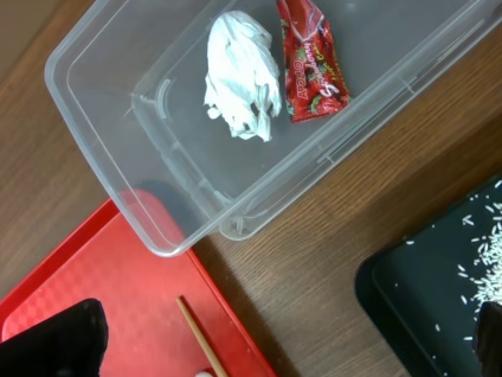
Query: Going by the picture from the wrist, should the gripper shift up or shift down to point at the white tissue at pixel (242, 71)?
Result: up
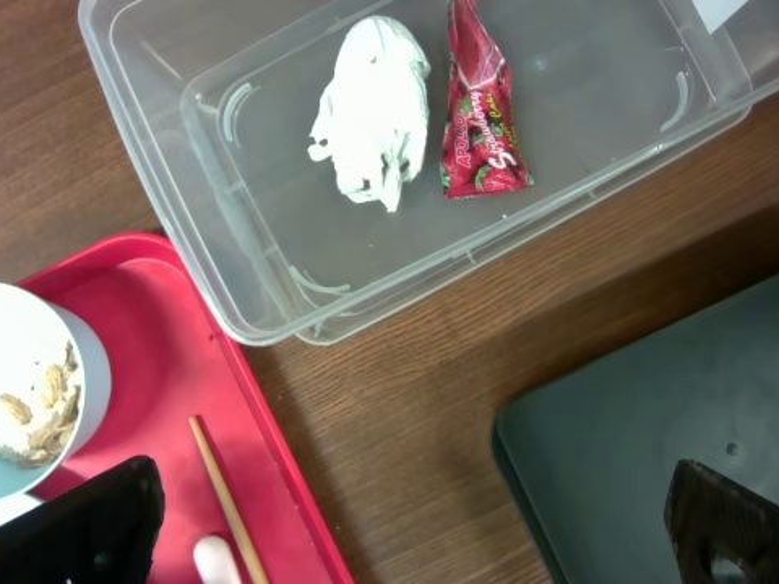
Query: Going by the picture from the wrist, should the gripper shift up or shift down to point at the red wrapper?
Result: up
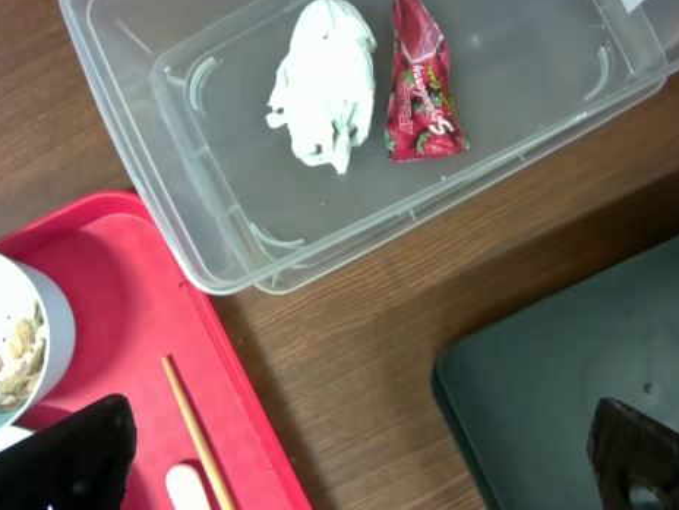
Query: Going by the picture from the wrist, should the gripper shift up or shift down to point at the red snack wrapper?
Result: up
